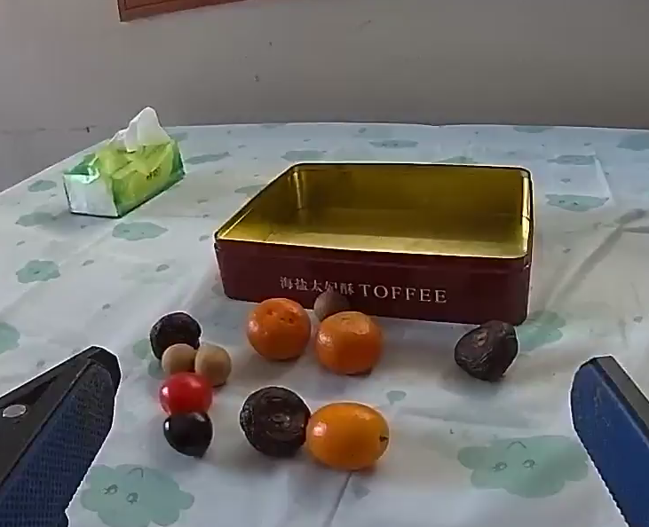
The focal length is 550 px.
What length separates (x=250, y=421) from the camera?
0.907ft

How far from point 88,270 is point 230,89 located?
0.647 m

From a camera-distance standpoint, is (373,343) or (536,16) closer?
(373,343)

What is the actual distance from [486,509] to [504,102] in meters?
0.753

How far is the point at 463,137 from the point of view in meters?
0.728

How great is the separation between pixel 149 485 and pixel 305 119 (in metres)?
0.837

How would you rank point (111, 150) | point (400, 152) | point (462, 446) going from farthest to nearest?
1. point (400, 152)
2. point (111, 150)
3. point (462, 446)

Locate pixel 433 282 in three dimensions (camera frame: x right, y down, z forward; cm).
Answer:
(7.3, 1.3, 36.0)

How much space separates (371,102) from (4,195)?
0.641m

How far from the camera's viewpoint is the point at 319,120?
39.16 inches

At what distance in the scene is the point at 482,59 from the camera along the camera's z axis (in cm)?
82.3

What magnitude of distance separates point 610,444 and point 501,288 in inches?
10.19

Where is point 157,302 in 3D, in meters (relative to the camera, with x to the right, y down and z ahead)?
(-0.137, 0.034, 0.435)

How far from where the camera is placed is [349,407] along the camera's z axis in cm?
27.0

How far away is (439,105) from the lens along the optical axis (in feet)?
2.919

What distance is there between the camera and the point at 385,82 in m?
0.908

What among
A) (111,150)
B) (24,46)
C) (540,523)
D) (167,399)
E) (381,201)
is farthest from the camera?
(24,46)

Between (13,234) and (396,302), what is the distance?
1.616 feet

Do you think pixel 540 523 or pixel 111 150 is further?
pixel 111 150

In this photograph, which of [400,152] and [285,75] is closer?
[400,152]

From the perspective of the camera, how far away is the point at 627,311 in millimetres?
345

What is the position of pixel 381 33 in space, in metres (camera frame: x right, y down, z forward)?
(0.096, -0.391, 0.870)

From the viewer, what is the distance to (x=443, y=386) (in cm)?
31.5
